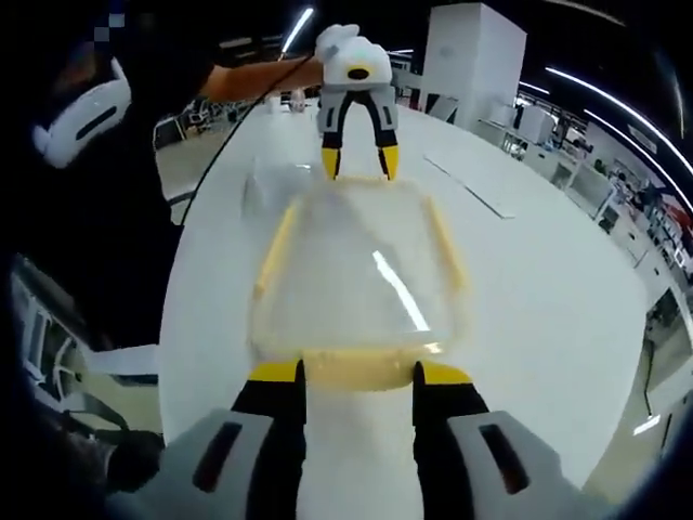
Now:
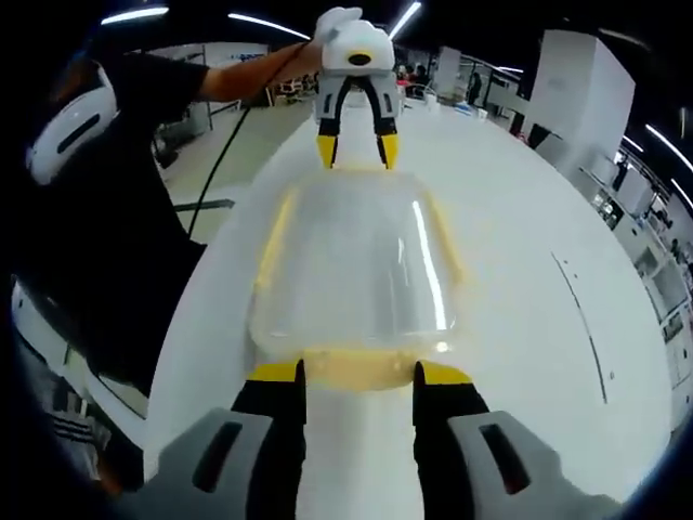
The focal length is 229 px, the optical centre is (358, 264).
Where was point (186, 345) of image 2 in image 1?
[199, 235]
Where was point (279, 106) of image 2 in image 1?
[192, 137]
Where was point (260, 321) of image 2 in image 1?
[245, 208]
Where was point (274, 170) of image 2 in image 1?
[224, 159]
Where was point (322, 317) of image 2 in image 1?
[279, 198]
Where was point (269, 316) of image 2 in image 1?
[249, 205]
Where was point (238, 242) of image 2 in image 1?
[217, 190]
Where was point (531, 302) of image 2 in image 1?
[406, 176]
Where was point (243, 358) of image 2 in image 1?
[239, 223]
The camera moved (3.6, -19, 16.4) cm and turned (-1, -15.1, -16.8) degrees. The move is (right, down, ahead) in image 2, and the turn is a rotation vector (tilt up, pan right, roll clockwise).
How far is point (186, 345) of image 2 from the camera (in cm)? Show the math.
Same point in image 1: (199, 235)
Lens distortion: too large to triangulate
Depth by eye ~ 17.4 cm
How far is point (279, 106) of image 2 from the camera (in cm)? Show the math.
Same point in image 1: (192, 137)
Lens distortion: too large to triangulate
Depth by eye ~ 425.0 cm
